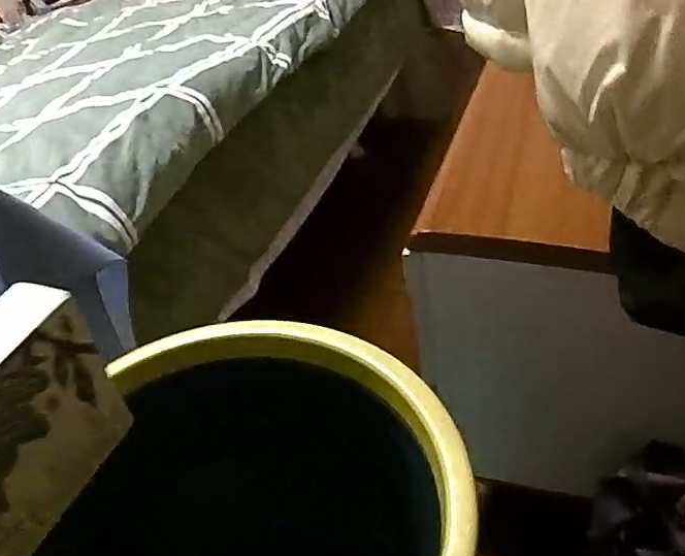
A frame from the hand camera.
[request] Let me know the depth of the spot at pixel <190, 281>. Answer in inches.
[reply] It's roughly 39.0 in from the lens.
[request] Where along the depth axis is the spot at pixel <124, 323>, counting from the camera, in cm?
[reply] The spot at pixel <124, 323> sits about 67.1 cm away.
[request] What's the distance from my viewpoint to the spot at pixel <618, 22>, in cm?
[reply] Close to 17.5 cm.
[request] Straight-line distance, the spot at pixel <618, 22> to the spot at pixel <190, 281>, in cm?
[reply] The distance is about 88.1 cm.
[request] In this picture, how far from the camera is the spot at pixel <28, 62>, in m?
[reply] Close to 1.682 m.
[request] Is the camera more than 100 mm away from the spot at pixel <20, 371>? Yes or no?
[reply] Yes.
